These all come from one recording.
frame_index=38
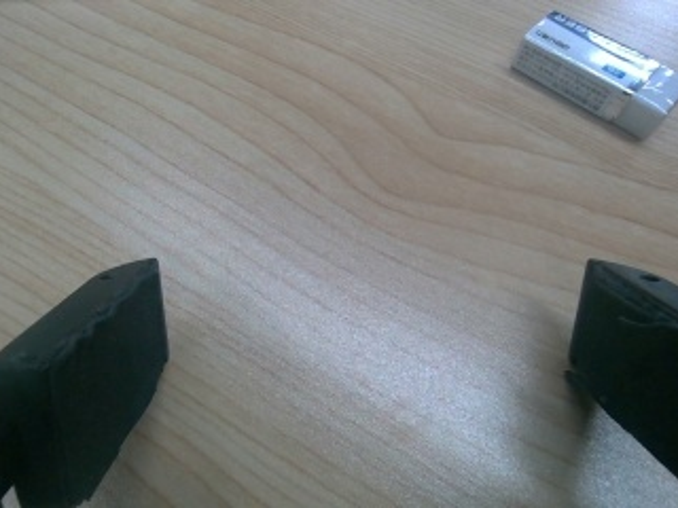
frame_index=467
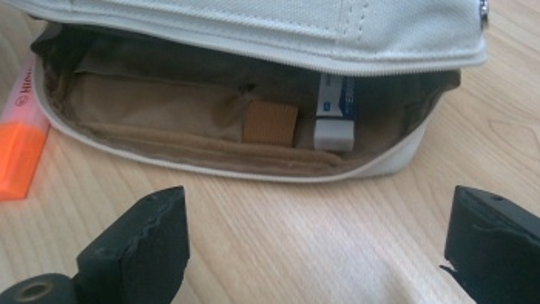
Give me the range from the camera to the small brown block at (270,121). Somewhere near 16.6 cm.
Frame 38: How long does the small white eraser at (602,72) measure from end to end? I'd guess 4.3 cm.
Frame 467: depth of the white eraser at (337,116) Approximately 15.7 cm.
